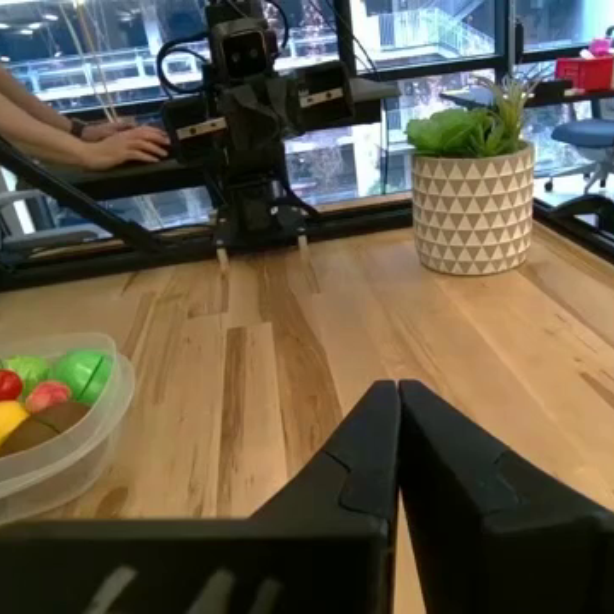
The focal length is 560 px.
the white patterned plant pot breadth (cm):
12.5
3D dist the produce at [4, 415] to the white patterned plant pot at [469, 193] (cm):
44.5
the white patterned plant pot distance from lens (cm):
56.4
